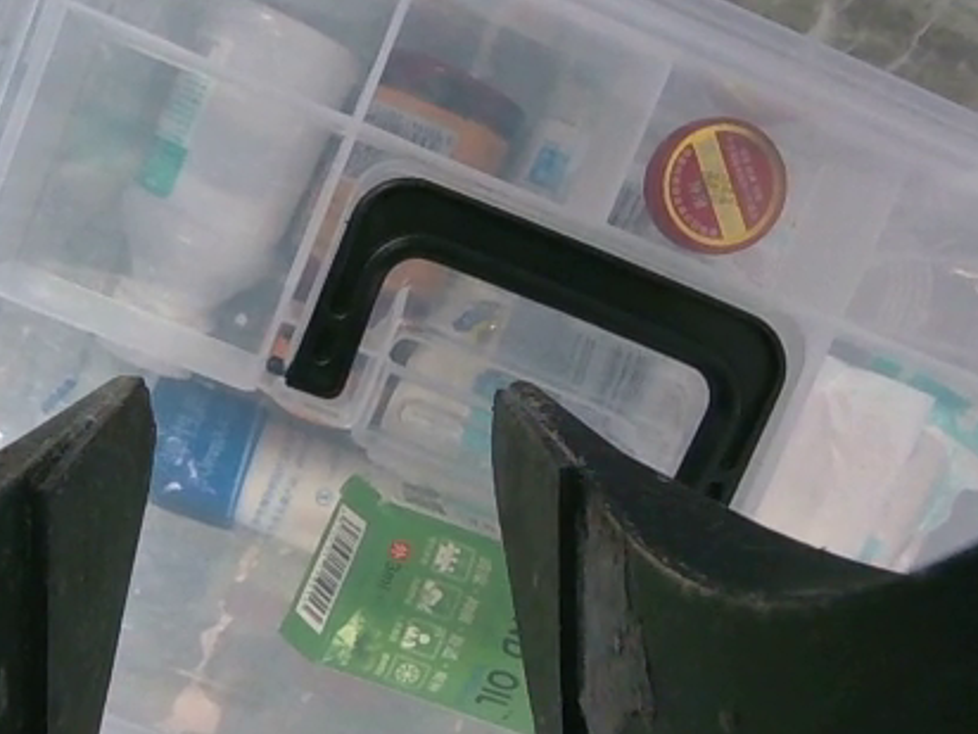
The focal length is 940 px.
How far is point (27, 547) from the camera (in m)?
0.094
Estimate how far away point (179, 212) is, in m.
0.154
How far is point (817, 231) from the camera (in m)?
0.159
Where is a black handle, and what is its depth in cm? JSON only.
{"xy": [411, 219], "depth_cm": 15.3}
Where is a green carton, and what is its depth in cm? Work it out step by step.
Location: (404, 602)
Endpoints: (402, 690), (465, 513)
Span in the image = sqrt((465 - 402)**2 + (690 - 513)**2) = 188 px
True span ~ 3.5 cm
Depth = focal length * true span / span in the image = 940 * 3.5 / 188 = 17.5 cm
